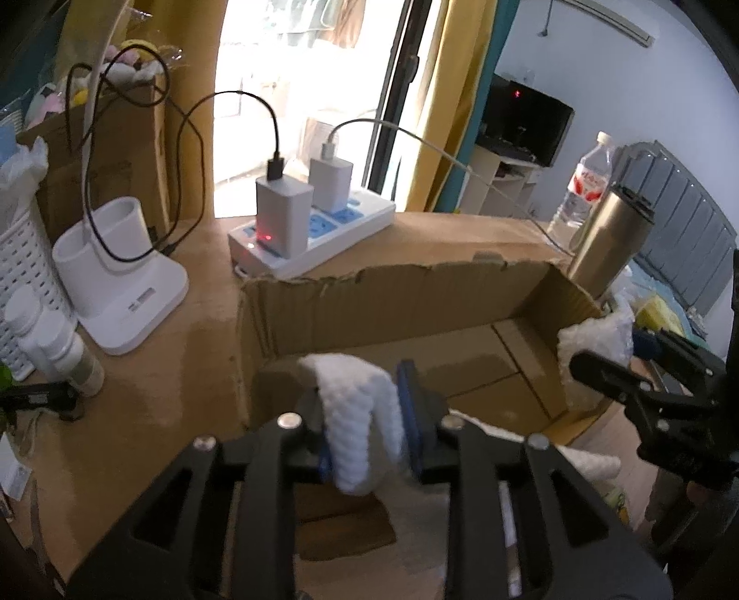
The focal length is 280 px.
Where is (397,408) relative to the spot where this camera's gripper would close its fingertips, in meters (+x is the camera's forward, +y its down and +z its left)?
(-0.037, 0.004, -0.011)

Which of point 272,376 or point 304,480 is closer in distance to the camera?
point 304,480

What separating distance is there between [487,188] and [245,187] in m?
1.48

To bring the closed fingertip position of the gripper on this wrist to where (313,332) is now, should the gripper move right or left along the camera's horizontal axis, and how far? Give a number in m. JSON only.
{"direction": "left", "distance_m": 0.033}

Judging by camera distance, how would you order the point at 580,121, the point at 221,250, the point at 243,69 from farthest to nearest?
the point at 580,121 > the point at 243,69 > the point at 221,250

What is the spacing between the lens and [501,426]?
172 millimetres

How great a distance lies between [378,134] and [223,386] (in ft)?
3.69

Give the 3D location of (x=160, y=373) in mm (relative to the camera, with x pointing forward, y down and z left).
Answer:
(152, 51, 142)

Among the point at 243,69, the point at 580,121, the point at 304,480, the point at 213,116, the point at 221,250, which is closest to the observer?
the point at 304,480

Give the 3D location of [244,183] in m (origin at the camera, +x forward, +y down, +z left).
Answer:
(1.694, -0.784, 0.838)

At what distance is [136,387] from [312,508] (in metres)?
0.14

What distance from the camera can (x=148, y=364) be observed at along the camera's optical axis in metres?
0.15

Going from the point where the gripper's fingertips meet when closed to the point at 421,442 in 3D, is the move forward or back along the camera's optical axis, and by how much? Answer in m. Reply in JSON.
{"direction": "back", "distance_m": 0.056}

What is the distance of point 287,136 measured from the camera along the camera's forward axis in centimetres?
151.7

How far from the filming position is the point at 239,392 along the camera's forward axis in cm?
9.5

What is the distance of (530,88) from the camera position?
116.3 centimetres

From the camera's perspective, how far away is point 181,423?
0.13 meters

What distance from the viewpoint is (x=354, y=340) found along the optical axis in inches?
7.53

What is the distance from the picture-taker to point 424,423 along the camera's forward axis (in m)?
0.08

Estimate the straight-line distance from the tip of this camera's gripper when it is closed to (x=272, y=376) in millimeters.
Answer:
70

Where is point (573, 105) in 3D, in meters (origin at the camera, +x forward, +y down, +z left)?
(1.174, -1.290, -1.384)

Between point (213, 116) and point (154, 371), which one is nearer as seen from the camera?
point (154, 371)

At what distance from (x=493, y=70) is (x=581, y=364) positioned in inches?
42.62

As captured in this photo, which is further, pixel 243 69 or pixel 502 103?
pixel 502 103

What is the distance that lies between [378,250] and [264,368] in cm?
18.0

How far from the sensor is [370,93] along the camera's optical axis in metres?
1.22

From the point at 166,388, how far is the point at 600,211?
1.616 feet
